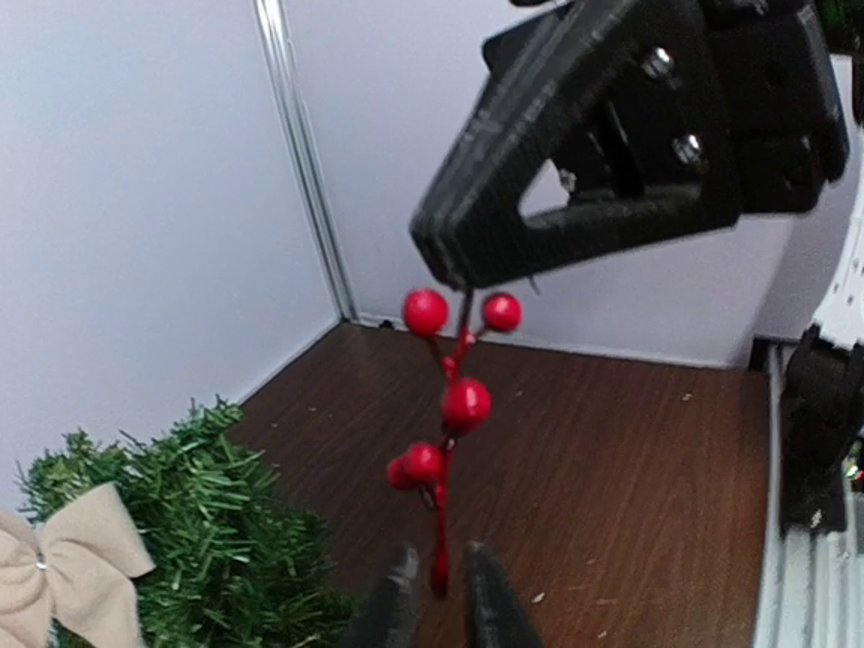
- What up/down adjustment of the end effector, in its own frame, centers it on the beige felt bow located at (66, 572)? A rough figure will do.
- The TCP, moving up or down in the end effector's frame to center on the beige felt bow located at (66, 572), needs to go 8 cm down.
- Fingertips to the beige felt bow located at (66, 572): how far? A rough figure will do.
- The beige felt bow located at (66, 572) is 17 cm away.
